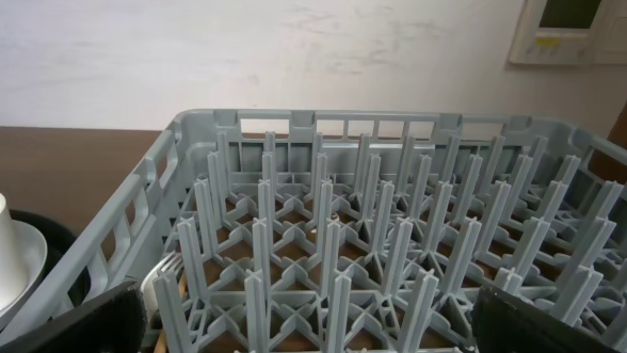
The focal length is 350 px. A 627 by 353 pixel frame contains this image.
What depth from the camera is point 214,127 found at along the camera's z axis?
0.44 m

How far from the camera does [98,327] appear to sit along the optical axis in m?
0.07

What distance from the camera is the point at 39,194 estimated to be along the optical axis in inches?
17.07

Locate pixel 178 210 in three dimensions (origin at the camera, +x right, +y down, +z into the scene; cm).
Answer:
(-14.9, 3.8, 37.9)

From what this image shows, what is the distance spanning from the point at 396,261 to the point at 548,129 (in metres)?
0.32

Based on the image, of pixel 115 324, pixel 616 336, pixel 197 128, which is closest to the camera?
pixel 115 324

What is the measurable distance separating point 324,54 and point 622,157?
410 mm

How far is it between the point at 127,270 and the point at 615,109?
81.1 centimetres

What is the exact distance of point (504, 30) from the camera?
558 millimetres

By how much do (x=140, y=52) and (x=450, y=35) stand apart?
0.51 meters

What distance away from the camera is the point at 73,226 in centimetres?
38.1

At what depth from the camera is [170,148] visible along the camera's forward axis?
374mm

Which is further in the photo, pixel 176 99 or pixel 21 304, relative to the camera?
pixel 176 99

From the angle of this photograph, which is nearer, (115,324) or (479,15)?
(115,324)

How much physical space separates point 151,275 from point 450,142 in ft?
1.19

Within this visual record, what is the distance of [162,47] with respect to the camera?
0.55m

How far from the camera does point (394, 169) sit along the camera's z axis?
457 mm

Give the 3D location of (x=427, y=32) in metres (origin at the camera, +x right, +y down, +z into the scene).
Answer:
(0.183, -0.232, 0.556)

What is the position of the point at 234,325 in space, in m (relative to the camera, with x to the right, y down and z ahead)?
(-0.060, 0.113, 0.259)

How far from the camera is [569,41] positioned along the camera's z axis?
0.57 metres

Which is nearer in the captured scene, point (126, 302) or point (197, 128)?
point (126, 302)

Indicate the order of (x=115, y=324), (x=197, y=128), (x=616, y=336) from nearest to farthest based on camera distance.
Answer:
(x=115, y=324) < (x=616, y=336) < (x=197, y=128)

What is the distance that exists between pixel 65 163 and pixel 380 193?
1.537 feet
